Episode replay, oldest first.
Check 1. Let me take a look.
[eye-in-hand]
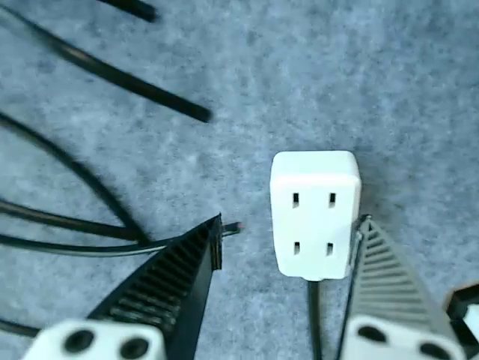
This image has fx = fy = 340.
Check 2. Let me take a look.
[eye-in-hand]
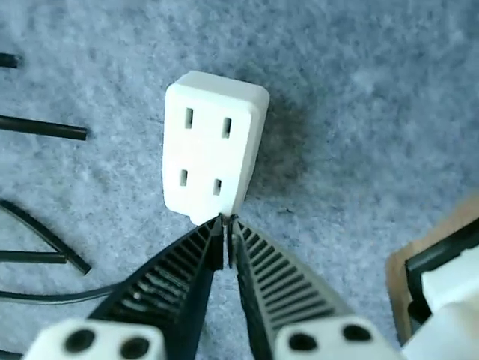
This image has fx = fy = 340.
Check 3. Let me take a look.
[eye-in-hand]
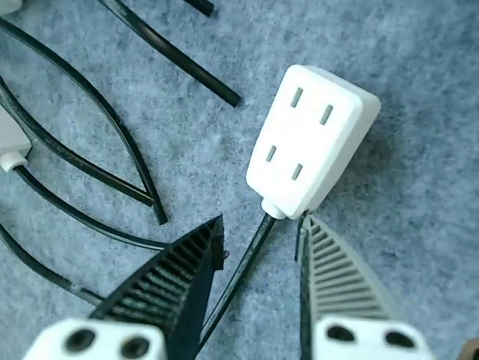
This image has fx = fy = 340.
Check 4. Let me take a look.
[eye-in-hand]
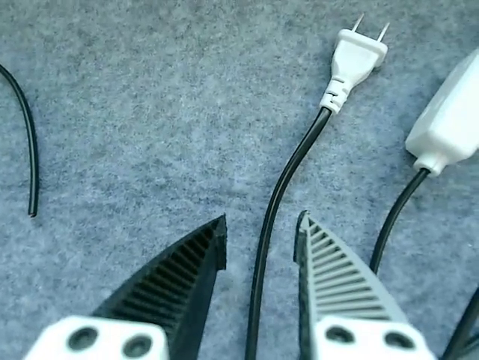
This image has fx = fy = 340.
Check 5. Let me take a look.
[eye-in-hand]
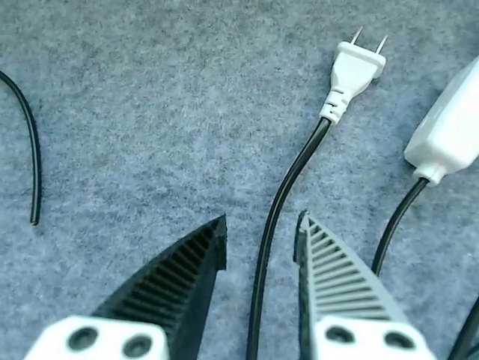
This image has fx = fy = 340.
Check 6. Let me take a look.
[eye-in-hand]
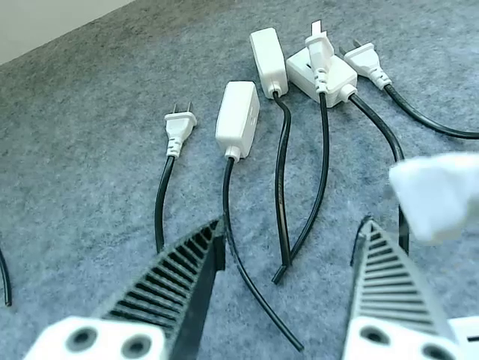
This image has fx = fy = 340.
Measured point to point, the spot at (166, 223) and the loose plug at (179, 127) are 7cm apart.
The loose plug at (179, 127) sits 25cm from the camera.
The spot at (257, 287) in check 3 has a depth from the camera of 15cm.
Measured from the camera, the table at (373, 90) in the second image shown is 11cm away.
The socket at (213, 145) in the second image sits 11cm from the camera.
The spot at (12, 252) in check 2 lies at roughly 16cm from the camera.
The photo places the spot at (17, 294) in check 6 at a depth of 22cm.
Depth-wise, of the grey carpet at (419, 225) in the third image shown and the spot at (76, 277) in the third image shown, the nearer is the grey carpet at (419, 225) in the third image shown.
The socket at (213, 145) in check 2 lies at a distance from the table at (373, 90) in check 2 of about 5cm.
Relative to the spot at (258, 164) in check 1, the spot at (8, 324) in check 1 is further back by 5cm.
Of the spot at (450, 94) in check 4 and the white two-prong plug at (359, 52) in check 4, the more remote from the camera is the white two-prong plug at (359, 52) in check 4.
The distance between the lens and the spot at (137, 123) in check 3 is 16cm.
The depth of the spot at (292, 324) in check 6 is 18cm.
